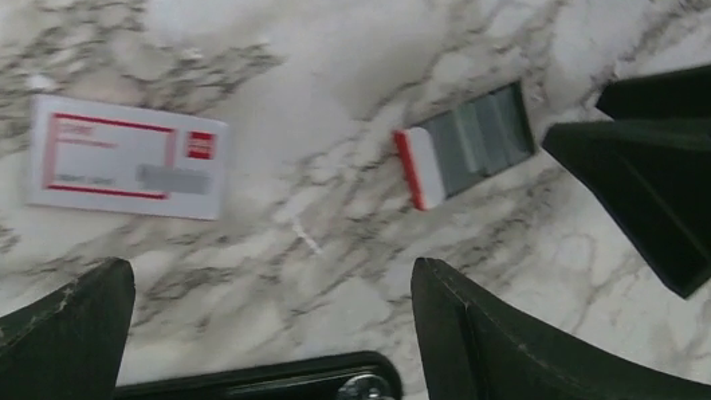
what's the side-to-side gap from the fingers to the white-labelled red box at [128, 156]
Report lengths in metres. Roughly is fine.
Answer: 0.06 m to the left
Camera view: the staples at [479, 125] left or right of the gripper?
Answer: right
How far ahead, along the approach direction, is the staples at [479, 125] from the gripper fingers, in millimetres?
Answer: 116 mm
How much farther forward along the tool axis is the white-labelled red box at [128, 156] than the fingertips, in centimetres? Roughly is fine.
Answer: 7 cm
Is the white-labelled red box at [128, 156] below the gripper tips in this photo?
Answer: no
